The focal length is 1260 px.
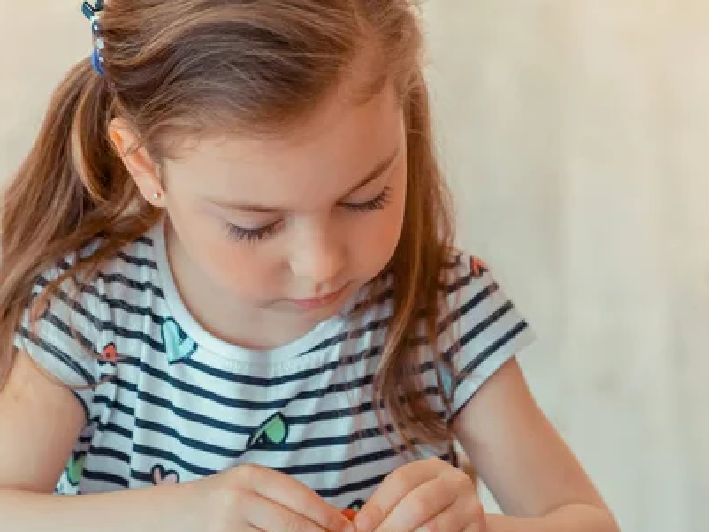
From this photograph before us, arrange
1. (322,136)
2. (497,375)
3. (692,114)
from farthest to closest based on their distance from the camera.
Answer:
(692,114) > (497,375) > (322,136)

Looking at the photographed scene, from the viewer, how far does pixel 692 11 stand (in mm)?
2570

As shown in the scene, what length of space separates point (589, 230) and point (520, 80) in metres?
0.41

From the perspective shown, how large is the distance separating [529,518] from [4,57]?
69.4 inches

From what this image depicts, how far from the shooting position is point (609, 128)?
7.51ft

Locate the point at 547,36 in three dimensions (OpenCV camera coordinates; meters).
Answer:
(0.38, -0.46, 2.50)

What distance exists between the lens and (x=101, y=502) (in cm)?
80

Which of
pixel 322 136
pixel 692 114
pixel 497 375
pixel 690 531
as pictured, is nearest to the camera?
pixel 322 136

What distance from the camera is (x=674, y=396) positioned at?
72.4 inches

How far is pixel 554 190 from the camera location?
2159mm

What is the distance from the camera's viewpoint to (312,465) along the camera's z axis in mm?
965

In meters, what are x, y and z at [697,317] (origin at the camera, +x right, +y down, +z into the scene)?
(0.54, 0.08, 1.95)

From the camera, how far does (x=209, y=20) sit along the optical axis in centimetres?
72

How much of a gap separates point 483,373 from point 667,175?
135 centimetres

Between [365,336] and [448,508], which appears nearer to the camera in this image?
[448,508]

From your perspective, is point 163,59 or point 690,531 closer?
point 163,59

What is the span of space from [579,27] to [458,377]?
1715mm

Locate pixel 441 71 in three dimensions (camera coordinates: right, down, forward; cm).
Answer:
(16, -36, 236)

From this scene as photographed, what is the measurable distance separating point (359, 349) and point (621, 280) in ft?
3.74

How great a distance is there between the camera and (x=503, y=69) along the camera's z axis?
2402mm

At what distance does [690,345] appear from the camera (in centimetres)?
191

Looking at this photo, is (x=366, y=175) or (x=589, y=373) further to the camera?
(x=589, y=373)

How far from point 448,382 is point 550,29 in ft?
5.56
